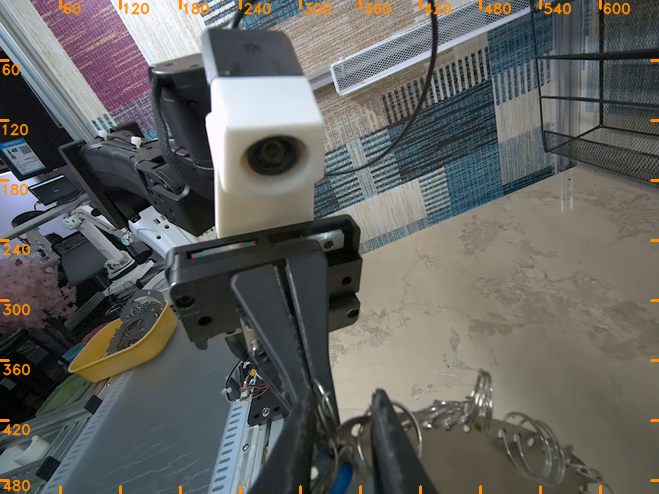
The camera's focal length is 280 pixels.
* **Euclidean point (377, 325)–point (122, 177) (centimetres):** 42
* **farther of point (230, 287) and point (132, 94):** point (132, 94)
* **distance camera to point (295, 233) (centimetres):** 15
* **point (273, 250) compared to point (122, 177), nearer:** point (273, 250)
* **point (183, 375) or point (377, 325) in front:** point (377, 325)
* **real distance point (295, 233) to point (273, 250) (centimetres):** 2
